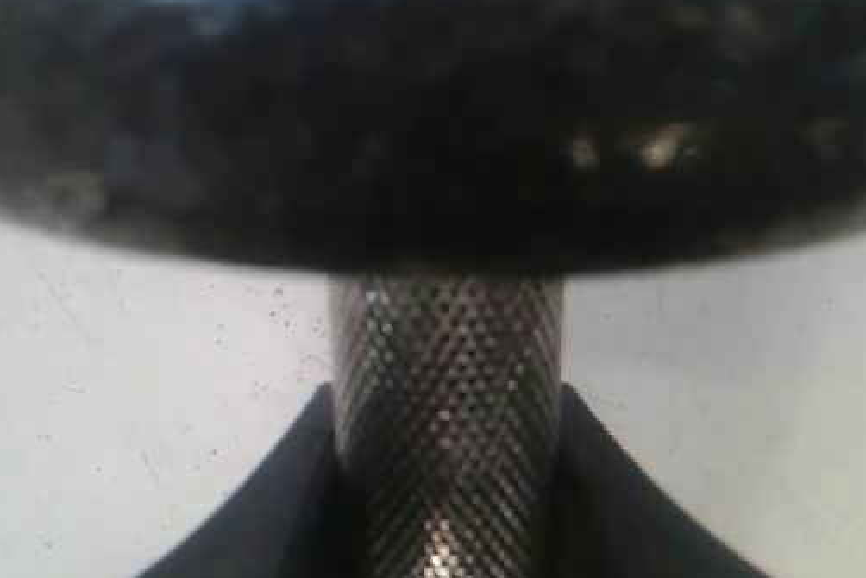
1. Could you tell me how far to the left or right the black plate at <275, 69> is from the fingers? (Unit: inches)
left by 0.7in
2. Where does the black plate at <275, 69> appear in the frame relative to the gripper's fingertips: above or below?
above
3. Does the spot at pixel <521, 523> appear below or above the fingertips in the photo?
below
